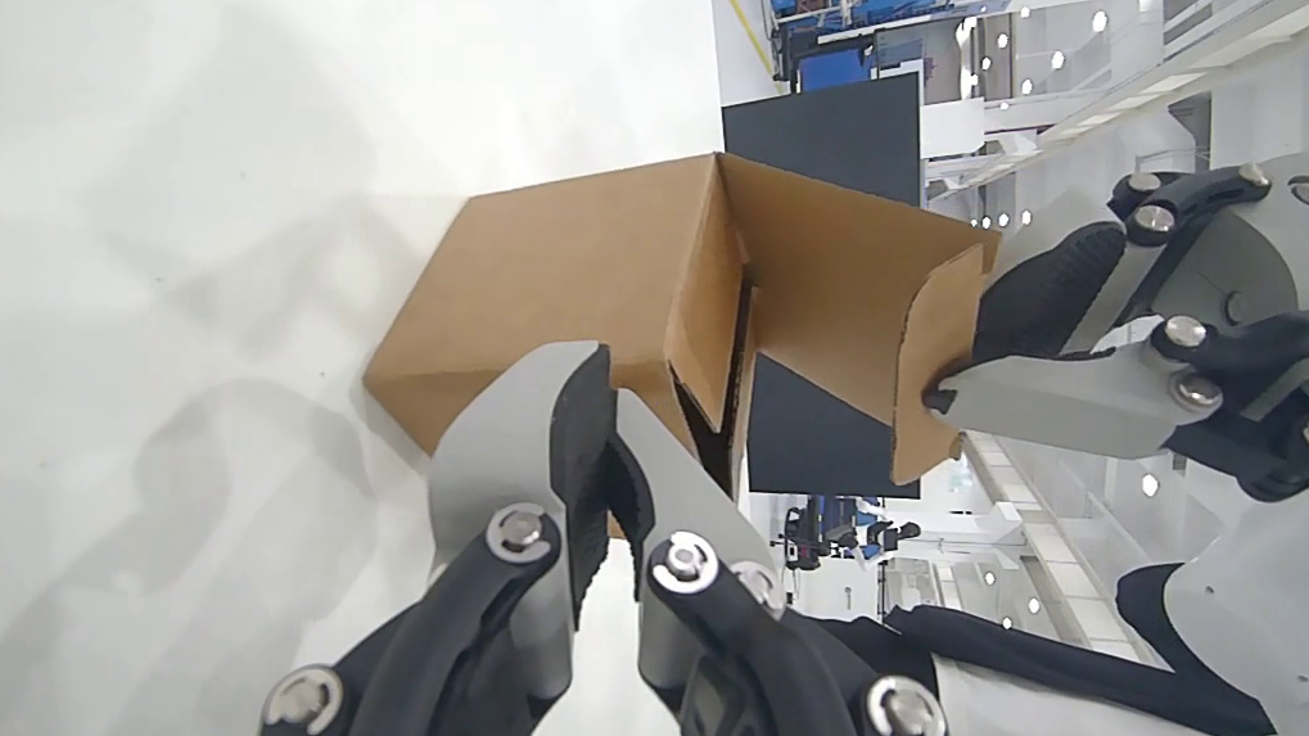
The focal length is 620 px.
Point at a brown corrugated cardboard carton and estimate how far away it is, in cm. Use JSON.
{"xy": [699, 263], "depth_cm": 15.8}
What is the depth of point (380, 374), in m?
0.157
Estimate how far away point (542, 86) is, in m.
0.255
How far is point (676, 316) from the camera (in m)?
0.143
